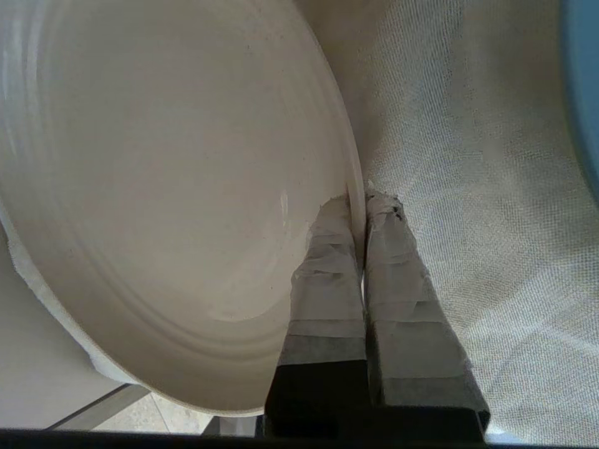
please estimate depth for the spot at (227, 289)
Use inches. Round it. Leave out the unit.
8
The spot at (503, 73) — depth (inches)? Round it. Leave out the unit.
4
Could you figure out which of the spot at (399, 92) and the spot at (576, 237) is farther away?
spot at (399, 92)
